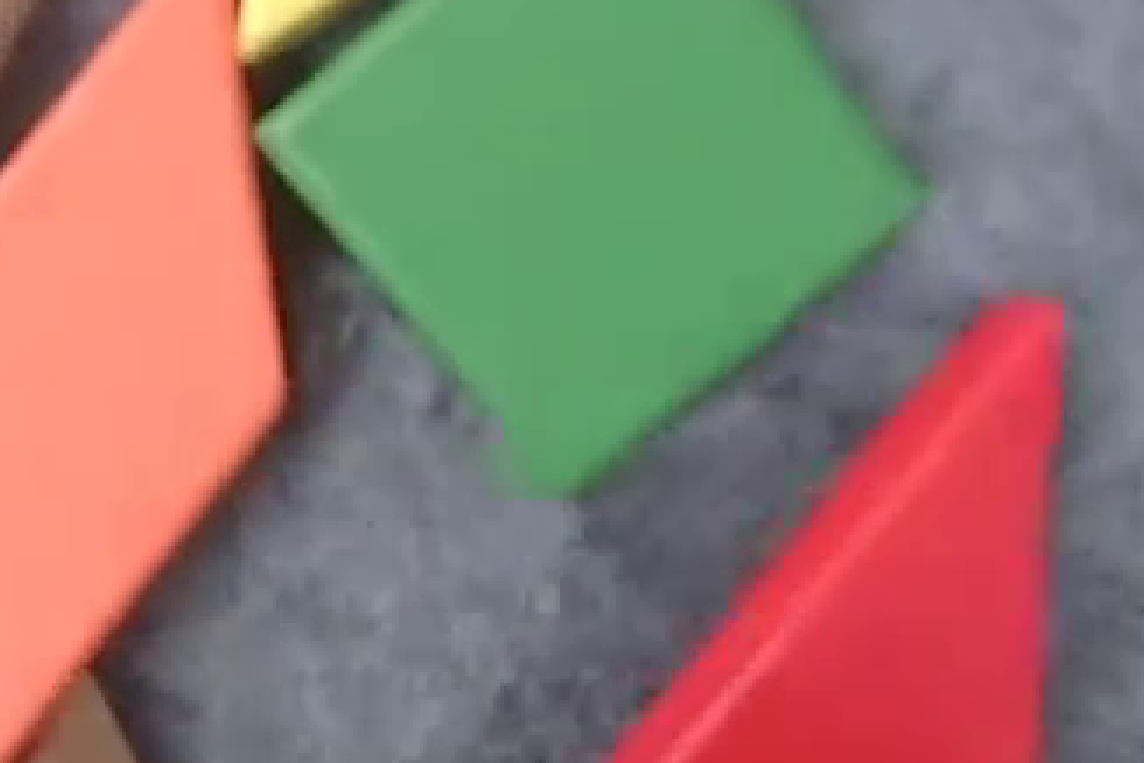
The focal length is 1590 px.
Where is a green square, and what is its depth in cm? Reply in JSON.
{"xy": [596, 155], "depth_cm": 11.5}
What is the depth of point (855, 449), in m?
0.13
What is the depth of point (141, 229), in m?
0.12
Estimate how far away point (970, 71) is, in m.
0.12
